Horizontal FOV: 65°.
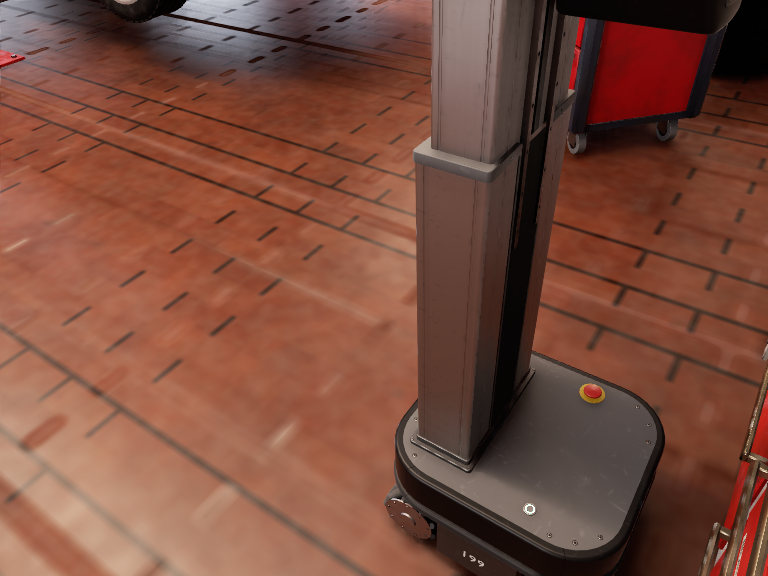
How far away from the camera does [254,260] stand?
195.0cm

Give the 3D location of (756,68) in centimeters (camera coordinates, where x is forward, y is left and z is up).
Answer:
(282.7, -173.3, 102.1)

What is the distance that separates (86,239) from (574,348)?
5.347 ft

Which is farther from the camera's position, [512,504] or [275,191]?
[275,191]

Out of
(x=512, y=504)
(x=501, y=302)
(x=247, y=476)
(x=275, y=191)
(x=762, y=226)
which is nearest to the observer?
(x=501, y=302)

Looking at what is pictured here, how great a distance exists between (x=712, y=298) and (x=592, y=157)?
84.3 cm

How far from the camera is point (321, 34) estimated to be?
3.62 meters

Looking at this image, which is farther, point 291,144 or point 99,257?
point 291,144

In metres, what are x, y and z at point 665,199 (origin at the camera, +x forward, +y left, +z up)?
(2.112, -0.978, 0.308)

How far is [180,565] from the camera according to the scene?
1.20 meters

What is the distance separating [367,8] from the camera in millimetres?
3977

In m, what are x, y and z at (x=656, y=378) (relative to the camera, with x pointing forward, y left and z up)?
(1.507, -0.676, -0.224)

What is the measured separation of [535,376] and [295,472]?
1.861 ft

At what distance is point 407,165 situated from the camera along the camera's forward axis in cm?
237.4

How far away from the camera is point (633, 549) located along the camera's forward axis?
1184 millimetres

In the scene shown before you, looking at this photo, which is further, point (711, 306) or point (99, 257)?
point (99, 257)

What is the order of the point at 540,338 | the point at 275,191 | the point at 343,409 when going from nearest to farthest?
the point at 343,409 → the point at 540,338 → the point at 275,191

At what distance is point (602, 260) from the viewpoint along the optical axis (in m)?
1.87

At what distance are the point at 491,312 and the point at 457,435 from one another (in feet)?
0.86

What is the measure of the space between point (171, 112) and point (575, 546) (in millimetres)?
2616

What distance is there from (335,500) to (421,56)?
2623 mm

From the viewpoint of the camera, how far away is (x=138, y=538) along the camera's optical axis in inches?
49.10

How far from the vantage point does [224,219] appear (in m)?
2.14
